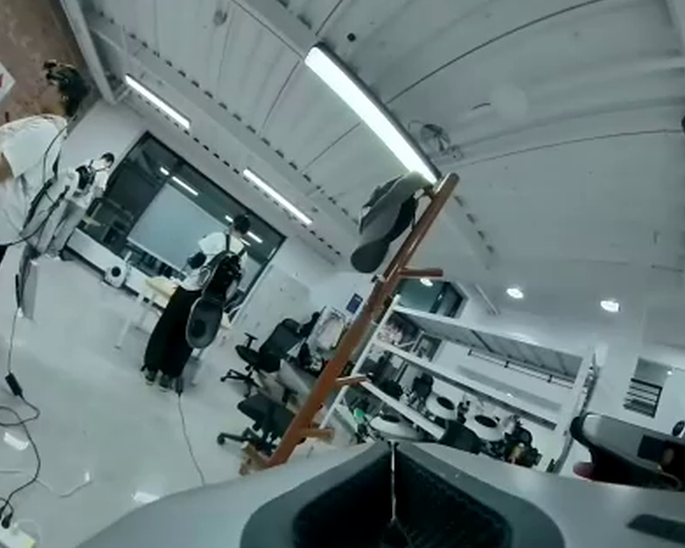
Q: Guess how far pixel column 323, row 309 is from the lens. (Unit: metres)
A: roughly 5.805 metres
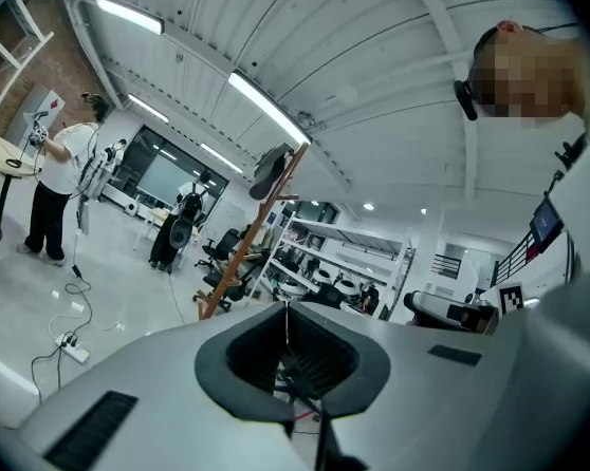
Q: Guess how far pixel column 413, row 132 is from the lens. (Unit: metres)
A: roughly 1.310 metres
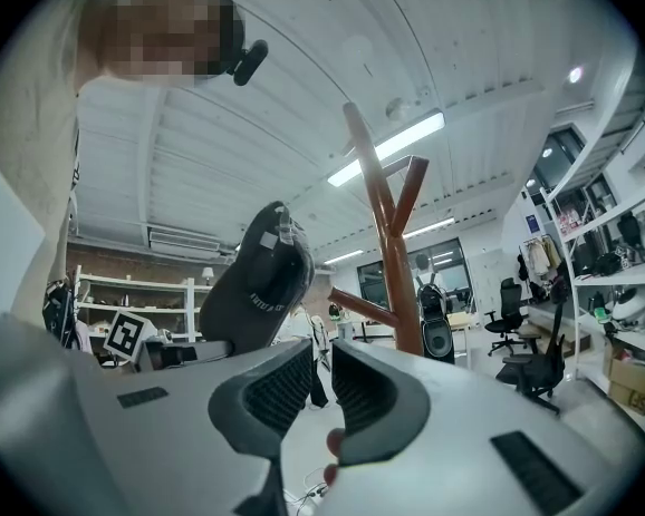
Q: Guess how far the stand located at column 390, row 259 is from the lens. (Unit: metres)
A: roughly 0.199 metres
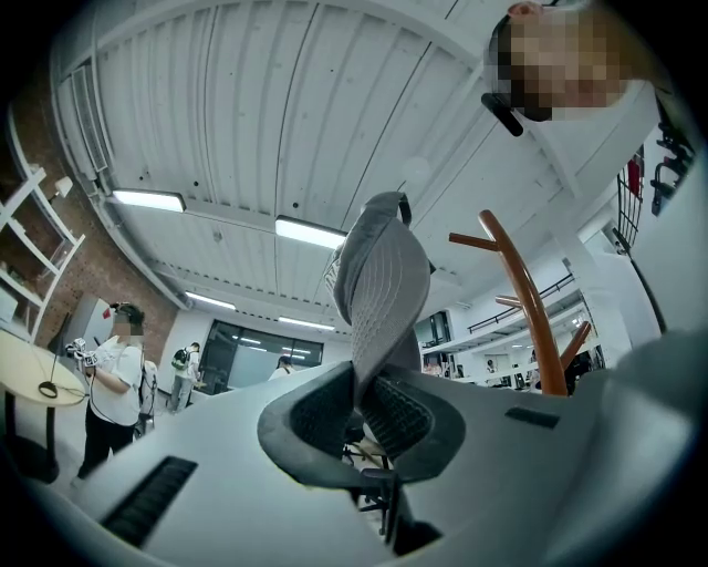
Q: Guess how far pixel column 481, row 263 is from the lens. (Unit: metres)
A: roughly 2.115 metres
